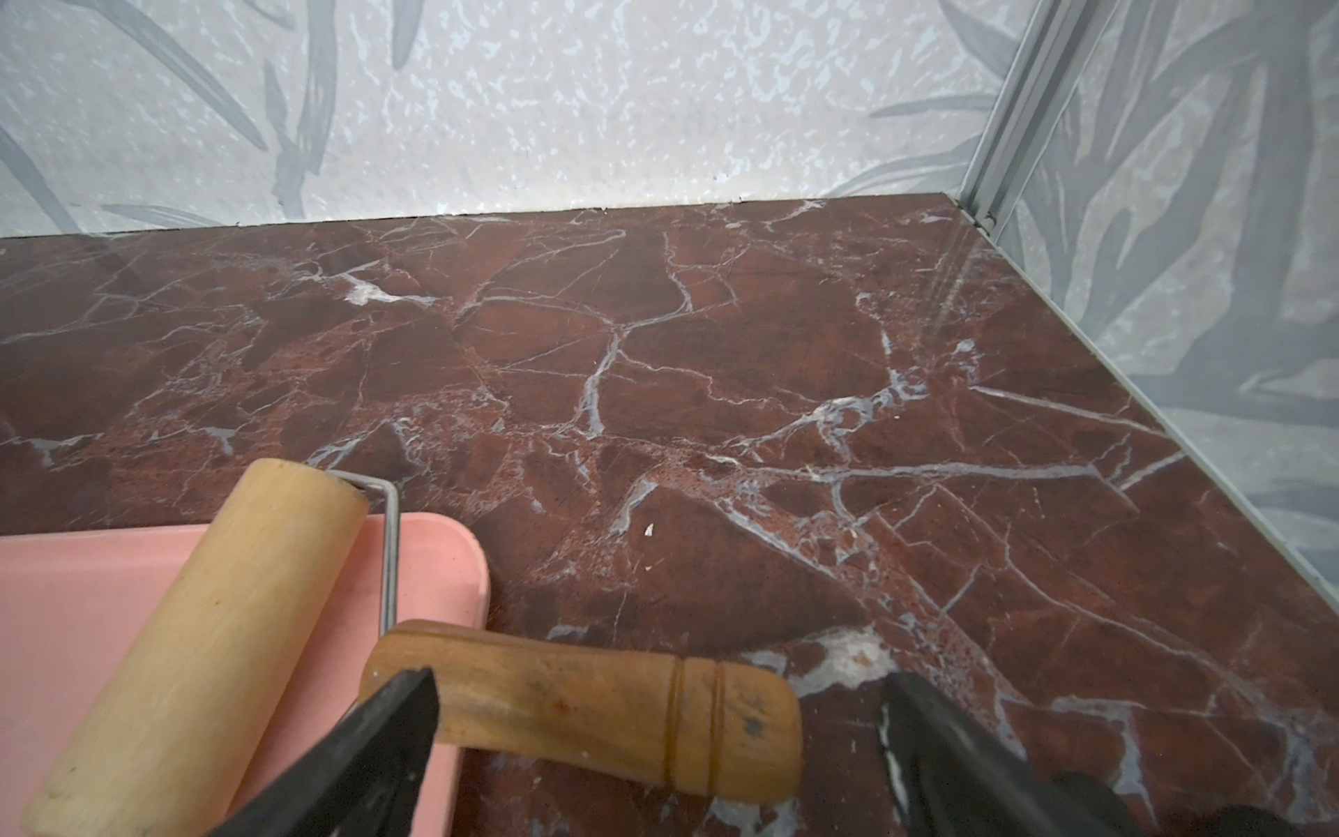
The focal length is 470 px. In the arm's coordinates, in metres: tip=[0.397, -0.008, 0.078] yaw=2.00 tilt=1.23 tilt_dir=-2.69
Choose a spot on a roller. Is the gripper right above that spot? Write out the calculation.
Roller: pixel (146, 777)
Where the gripper would land: (661, 729)
Offset right in the image ≈ -0.130 m
Offset up in the image ≈ -0.010 m
Image right, in the arm's axes = (cos(yaw), sin(yaw)) = (cos(2.00), sin(2.00)) = (-0.416, 0.909)
Image up, in the arm's axes = (-sin(yaw), cos(yaw)) = (-0.909, -0.416)
Move = offset right × image right + offset up × image up = -0.130 × (-0.416, 0.909) + (-0.010) × (-0.909, -0.416) = (0.063, -0.114) m
Target = tip + move = (0.397, -0.008) + (0.063, -0.114) = (0.460, -0.122) m
Distance to move = √(0.063² + (-0.114)²) = 0.130 m
Lined up (within 0.02 m)? 0.130 ≥ 0.02, so no
